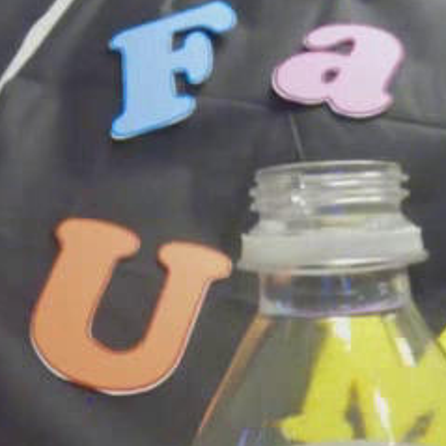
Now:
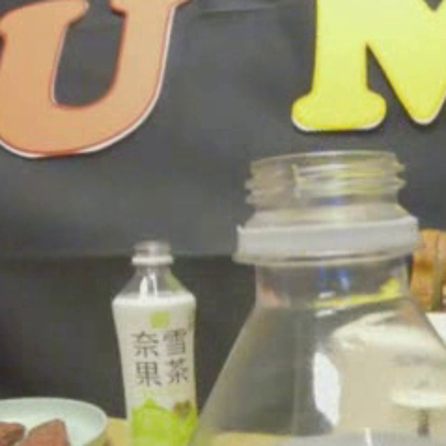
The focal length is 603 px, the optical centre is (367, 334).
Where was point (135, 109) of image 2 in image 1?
[154, 370]
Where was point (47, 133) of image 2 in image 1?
[77, 360]
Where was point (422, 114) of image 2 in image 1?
out of view
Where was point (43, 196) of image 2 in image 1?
[64, 414]
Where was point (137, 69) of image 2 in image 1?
[165, 333]
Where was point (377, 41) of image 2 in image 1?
[363, 377]
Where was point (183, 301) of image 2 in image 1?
out of view
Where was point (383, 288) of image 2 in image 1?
moved
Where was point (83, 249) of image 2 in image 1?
out of view
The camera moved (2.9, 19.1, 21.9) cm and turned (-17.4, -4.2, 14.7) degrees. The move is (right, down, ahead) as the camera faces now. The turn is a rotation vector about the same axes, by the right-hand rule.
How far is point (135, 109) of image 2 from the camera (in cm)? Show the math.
Match in image 1: (154, 370)
Lens distortion: too large to triangulate
Depth ≈ 65.9 cm
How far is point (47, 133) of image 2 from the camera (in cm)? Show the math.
Match in image 1: (77, 360)
Lens distortion: too large to triangulate
Depth ≈ 67.3 cm
